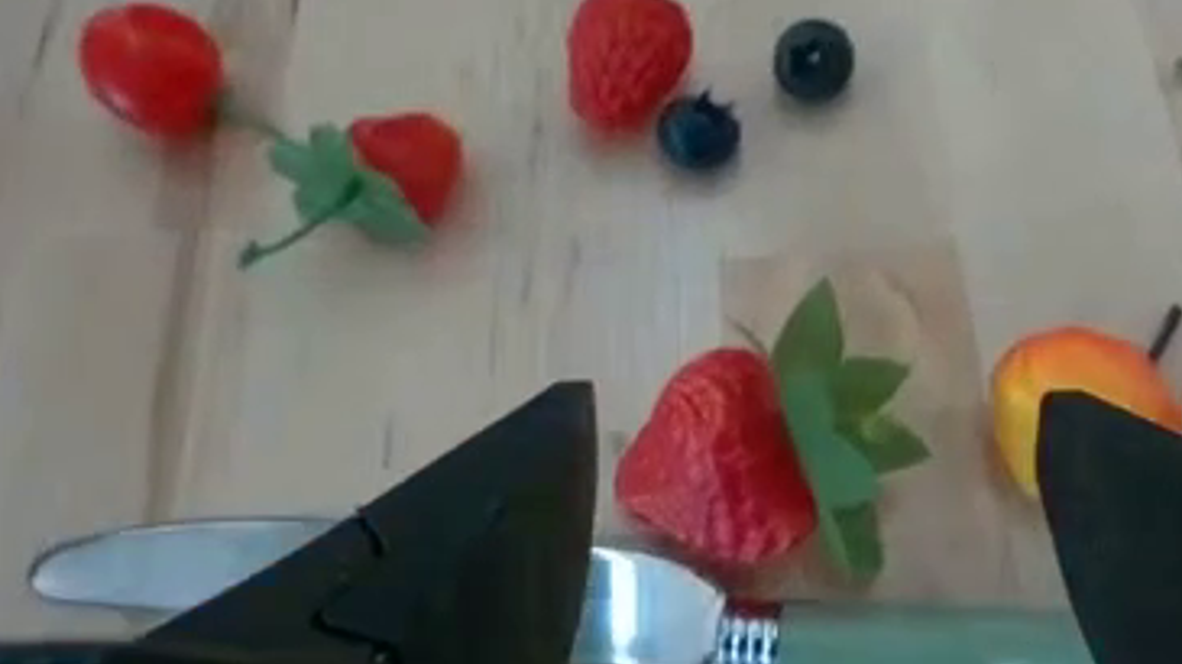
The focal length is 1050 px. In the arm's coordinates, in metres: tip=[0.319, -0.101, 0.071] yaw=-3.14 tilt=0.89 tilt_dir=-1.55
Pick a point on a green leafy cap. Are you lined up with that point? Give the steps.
Green leafy cap: pixel (820, 425)
Going straight down, the gripper lands at: (804, 565)
Error right in the picture ≈ 0.002 m
Error up in the picture ≈ 0.014 m
Picture right, in the arm's axes = (cos(yaw), sin(yaw)) = (cos(-3.14), sin(-3.14)) = (-1.000, -0.002)
Picture up, in the arm's axes = (-sin(yaw), cos(yaw)) = (0.002, -1.000)
Move = error right · picture right + error up · picture up = 0.002 · (-1.000, -0.002) + 0.014 · (0.002, -1.000) = (-0.002, -0.014) m
Goal = tip + move = (0.319, -0.101) + (-0.002, -0.014) = (0.317, -0.115) m
Length of the move = √((-0.002)² + (-0.014)²) = 0.014 m
Lined up (within 0.02 m)? 0.014 < 0.02, so yes
